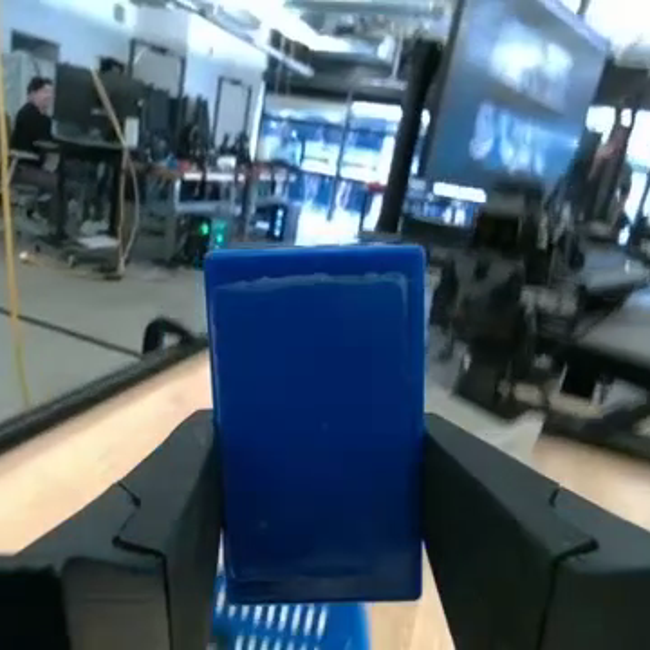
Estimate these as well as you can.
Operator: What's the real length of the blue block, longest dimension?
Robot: 61 mm.
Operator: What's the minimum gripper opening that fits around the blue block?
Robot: 33 mm.
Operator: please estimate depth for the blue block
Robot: 93 mm.
